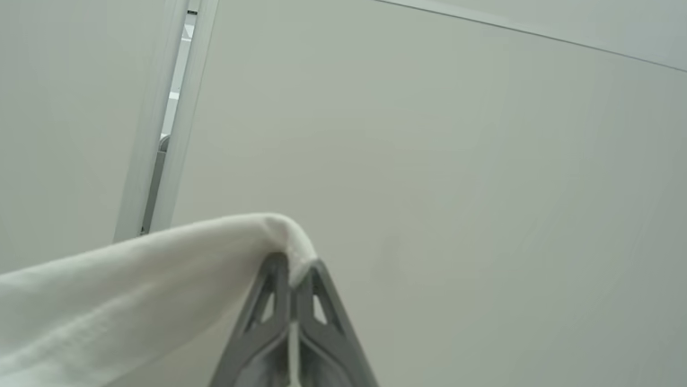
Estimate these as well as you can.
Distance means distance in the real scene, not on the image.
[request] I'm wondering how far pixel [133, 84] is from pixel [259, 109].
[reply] It's about 22.2 centimeters.
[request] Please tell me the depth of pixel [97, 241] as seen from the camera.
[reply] Roughly 67.6 centimeters from the viewpoint.
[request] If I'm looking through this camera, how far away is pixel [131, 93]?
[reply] Somewhere near 72.5 centimeters.
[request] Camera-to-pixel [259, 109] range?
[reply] 74.0 centimeters or so.
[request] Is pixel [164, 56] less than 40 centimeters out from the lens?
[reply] no
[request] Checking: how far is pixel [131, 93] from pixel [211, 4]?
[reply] Straight line: 20.4 centimeters.
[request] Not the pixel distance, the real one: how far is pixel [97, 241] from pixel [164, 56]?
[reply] The distance is about 33.2 centimeters.
